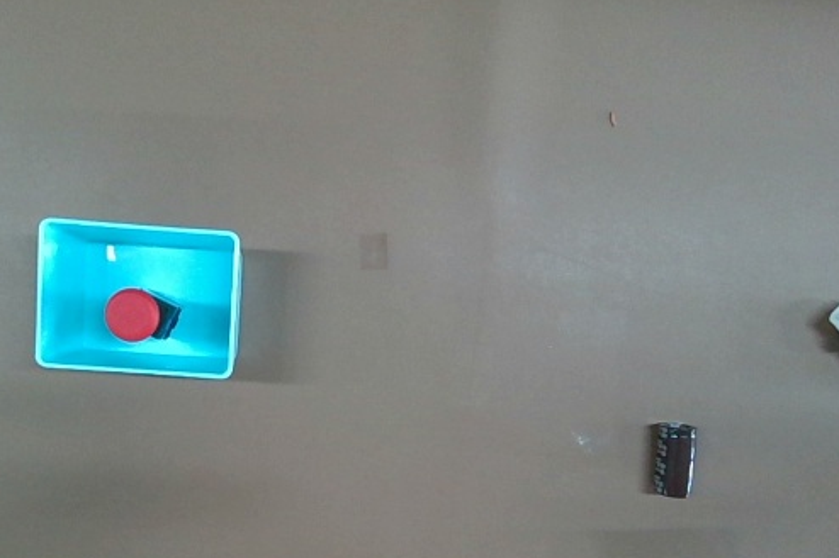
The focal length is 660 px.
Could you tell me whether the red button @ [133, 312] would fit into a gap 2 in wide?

Yes.

